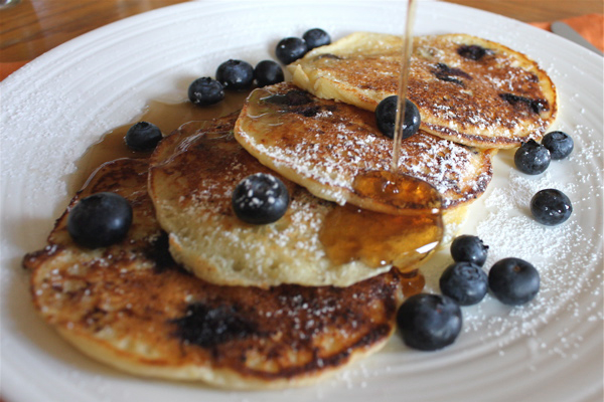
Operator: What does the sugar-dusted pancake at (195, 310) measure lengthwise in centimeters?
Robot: Taking its longest dimension, the sugar-dusted pancake at (195, 310) measures about 8.7cm.
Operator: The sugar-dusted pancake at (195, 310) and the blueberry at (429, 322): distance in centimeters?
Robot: The distance from the sugar-dusted pancake at (195, 310) to the blueberry at (429, 322) is 5.6cm.
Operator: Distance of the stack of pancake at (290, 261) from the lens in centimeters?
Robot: Looking through the camera, the stack of pancake at (290, 261) is about 18.0cm away.
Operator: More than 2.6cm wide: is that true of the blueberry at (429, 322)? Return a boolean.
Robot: false
